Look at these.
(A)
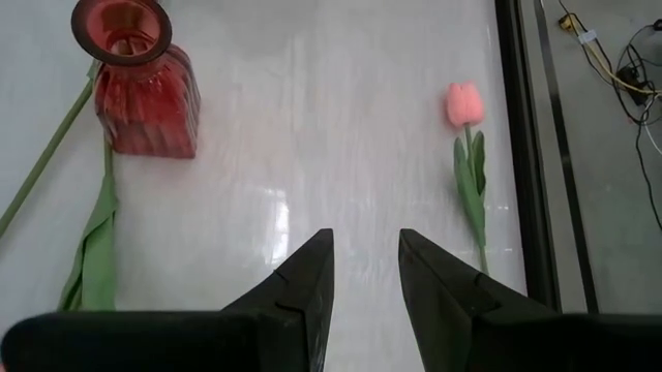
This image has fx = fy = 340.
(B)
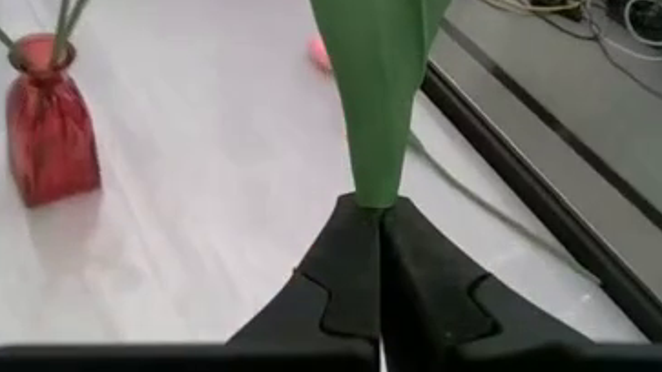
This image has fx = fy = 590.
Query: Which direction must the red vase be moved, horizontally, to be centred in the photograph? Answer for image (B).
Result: right
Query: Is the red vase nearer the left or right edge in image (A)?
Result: left
